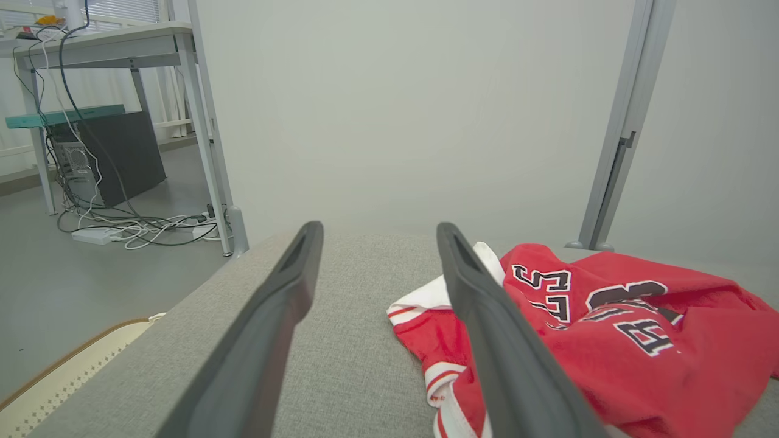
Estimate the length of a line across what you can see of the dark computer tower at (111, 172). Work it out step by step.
Actual size ≈ 45.3 cm
Edges: (97, 117), (120, 202)
Apparent size = √((120 − 97)² + (202 − 117)²) = 88 px
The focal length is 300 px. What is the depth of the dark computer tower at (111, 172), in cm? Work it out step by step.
Distance from the camera = focal length × actual size ÷ apparent size = 300 × 45.3 ÷ 88 = 154.4 cm
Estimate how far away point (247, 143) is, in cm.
82.5
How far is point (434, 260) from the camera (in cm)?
41.0
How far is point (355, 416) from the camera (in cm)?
21.3
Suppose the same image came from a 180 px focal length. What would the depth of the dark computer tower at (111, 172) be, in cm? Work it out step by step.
Distance from the camera = focal length × actual size ÷ apparent size = 180 × 45.3 ÷ 88 = 92.7 cm
